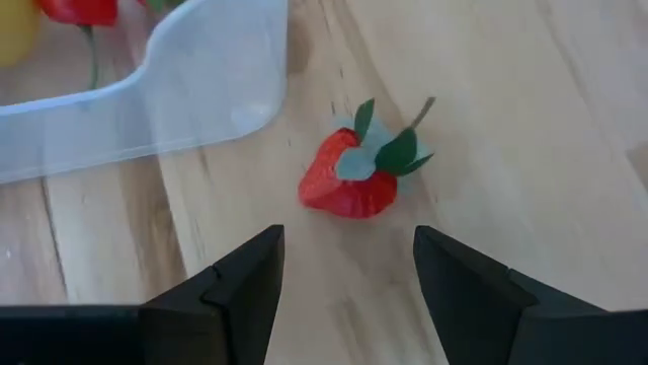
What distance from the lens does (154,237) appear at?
0.118 meters

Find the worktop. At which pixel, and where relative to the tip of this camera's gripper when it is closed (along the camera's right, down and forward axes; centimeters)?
(527,122), offset (6.9, -4.4, 1.8)

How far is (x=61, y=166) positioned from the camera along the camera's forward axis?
12.1 centimetres

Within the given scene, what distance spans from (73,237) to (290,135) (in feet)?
0.284

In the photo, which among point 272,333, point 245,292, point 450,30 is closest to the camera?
point 245,292

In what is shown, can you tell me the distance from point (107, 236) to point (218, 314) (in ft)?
0.286

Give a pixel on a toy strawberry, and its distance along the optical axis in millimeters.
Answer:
(353,172), 93 millimeters

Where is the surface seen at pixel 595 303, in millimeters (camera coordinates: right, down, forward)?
(96, 42, 116)

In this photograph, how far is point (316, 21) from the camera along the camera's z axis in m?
0.134

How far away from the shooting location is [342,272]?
11.7cm

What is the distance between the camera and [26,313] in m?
0.034

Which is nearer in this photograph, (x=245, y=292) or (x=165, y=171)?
(x=245, y=292)

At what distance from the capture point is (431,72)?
13.1cm

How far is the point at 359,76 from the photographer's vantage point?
13.0 cm

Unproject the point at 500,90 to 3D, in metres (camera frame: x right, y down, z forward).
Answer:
(0.070, -0.038, 0.130)

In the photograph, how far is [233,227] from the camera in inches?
4.68

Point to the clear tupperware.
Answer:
(142, 80)

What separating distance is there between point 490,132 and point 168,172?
0.406 feet

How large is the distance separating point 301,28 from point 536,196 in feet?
0.370

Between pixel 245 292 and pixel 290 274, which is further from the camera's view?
pixel 290 274
